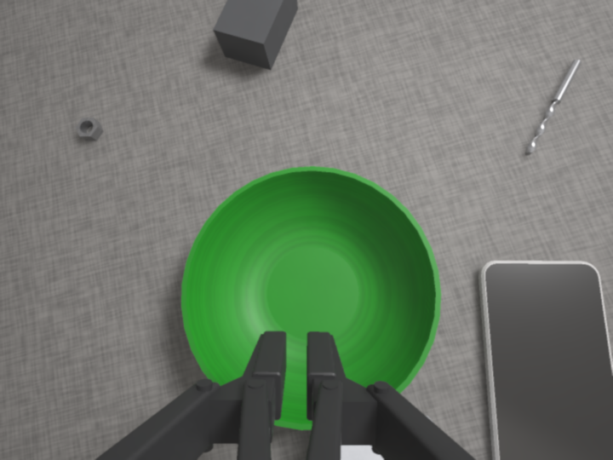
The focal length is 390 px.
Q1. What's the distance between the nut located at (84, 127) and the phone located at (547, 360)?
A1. Roughly 37.2 centimeters.

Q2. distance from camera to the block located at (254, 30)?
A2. Roughly 28.4 centimeters.

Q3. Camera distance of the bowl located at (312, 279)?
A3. Roughly 26.8 centimeters.

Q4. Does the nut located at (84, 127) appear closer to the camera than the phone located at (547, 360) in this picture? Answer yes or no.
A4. No.

